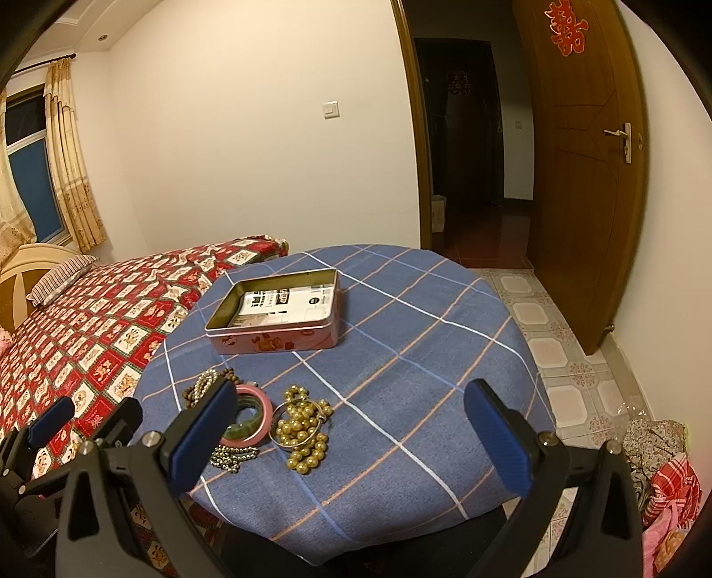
What is the distance between the camera and the open pink tin at column 276, row 311? [feet]
1.5 ft
What is the depth value of the tiled floor at column 565, row 351? [feet]
3.1 ft
How far from the open pink tin at column 276, row 311 is the tiled floor at column 565, row 351? [feet]
4.1 ft
How much distance lies between pixel column 119, row 235 and pixel column 368, row 187, point to point? [feet]
7.2 ft
